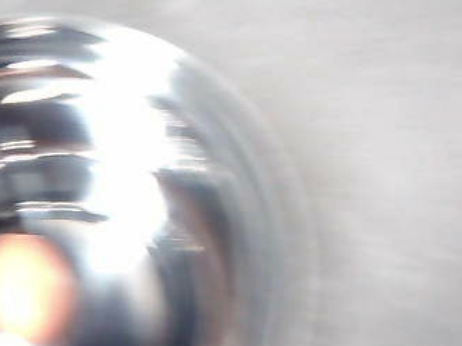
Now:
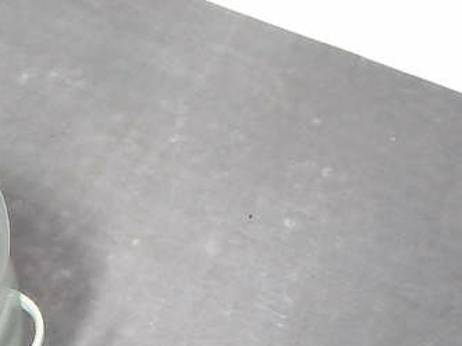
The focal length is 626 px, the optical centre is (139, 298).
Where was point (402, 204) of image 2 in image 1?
out of view
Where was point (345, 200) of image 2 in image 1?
out of view
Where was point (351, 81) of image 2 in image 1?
out of view
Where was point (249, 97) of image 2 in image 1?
out of view
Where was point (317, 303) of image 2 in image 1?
out of view
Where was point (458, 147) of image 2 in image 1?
out of view
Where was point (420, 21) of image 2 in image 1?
out of view
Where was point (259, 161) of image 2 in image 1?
out of view
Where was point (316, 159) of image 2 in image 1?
out of view
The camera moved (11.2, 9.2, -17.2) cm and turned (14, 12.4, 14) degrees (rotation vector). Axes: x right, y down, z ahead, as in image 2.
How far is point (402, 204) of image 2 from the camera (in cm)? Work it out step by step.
In image 1: out of view, so can't triangulate
Estimated depth ≈ 65.6 cm
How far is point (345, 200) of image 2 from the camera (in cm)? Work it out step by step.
In image 1: out of view, so can't triangulate
Estimated depth ≈ 65.1 cm
